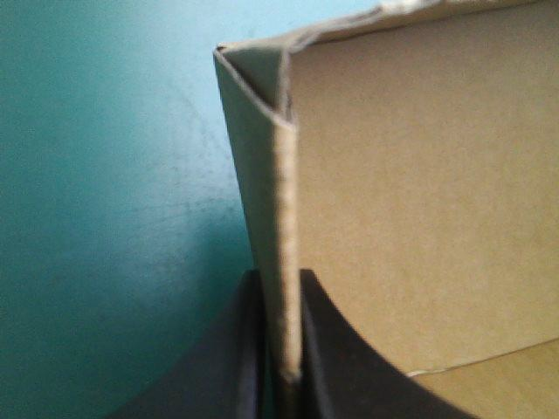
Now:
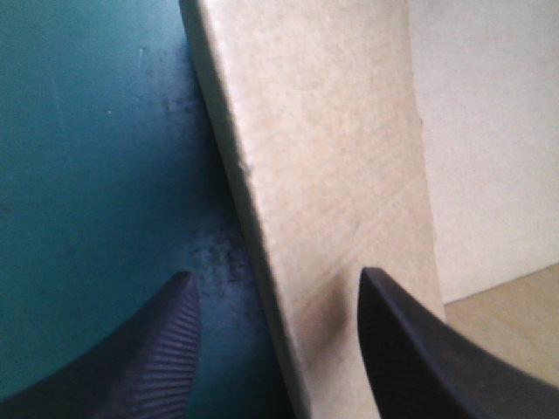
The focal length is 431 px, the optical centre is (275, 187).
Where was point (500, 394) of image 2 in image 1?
on the gripper
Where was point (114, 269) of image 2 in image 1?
[138, 332]
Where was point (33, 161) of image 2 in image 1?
[88, 238]
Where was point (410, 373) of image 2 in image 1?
on the gripper
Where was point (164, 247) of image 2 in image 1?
[181, 314]
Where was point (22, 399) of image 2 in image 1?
on the gripper
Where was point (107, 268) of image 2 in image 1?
[132, 331]
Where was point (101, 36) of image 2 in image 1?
[153, 152]
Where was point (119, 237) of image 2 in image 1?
[145, 304]
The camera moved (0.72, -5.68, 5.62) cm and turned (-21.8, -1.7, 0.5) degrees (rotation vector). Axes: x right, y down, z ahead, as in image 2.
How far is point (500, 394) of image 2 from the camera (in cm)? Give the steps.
Match in image 1: it moves with the camera, so can't triangulate
Estimated depth ≈ 6.3 cm
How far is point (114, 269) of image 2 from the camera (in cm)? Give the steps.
Match in image 1: (138, 332)
Lens distortion: small
Without the rotation = (138, 332) rotated by (21.8, 1.7, -0.5) degrees = (159, 163)
Shift in y = 163 − 269 = -106 px
Pixels from centre = 163 − 187 = -24 px
Depth = (focal length × move down − pixels from centre × move ahead) ÷ shift = (431 × (-5.68) − (-24) × 5.62) ÷ (-106) = (-2448.08 − (-134.88)) ÷ (-106) = -2313.2 ÷ (-106) = 21.8 cm
